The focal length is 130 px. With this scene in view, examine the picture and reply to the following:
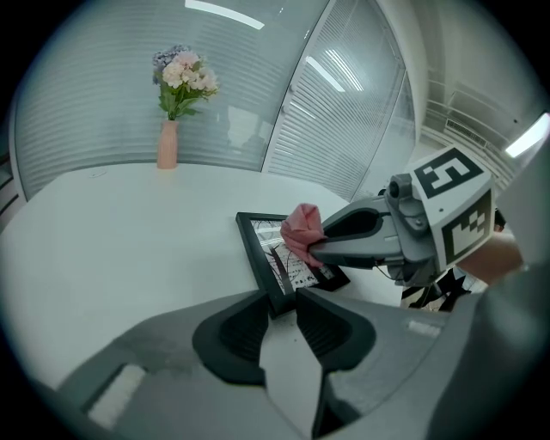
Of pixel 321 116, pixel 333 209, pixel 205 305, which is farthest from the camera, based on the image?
pixel 321 116

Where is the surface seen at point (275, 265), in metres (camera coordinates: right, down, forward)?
(-0.001, 0.050, 0.141)

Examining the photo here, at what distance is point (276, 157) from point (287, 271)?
1.741 ft

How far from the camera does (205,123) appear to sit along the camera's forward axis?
1.099 ft

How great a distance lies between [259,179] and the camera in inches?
17.38

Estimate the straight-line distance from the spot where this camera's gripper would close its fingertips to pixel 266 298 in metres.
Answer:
0.022

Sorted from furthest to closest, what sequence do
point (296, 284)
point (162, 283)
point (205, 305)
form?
point (296, 284)
point (162, 283)
point (205, 305)

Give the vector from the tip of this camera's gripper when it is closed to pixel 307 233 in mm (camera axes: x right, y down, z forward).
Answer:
(27, -40, 35)

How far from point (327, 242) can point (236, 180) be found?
31.3 cm

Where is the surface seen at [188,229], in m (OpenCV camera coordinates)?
(-0.115, 0.011, 0.151)

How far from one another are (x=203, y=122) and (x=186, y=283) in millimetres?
474

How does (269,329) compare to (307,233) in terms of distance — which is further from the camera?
(307,233)

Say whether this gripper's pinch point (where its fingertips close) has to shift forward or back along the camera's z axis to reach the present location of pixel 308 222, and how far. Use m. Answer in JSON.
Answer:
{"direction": "forward", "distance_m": 0.038}

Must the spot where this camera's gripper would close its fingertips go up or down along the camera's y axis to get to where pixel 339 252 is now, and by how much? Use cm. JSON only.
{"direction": "up", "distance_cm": 2.2}

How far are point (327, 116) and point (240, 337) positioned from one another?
80.6 centimetres

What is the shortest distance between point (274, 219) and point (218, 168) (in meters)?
0.326

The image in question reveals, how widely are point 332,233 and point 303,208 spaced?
0.183ft

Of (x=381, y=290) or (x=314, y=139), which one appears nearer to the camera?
(x=381, y=290)

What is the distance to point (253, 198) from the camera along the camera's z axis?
0.291 meters

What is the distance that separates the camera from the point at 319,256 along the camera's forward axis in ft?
0.491

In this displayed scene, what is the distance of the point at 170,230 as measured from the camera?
13.7 centimetres

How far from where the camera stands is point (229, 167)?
0.472 metres

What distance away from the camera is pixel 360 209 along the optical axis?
14.5cm

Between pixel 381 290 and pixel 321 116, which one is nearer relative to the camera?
pixel 381 290

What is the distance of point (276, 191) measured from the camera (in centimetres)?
38.8

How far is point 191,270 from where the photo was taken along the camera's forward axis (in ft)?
0.363

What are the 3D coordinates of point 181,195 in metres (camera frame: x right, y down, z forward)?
(-0.176, -0.049, 0.206)
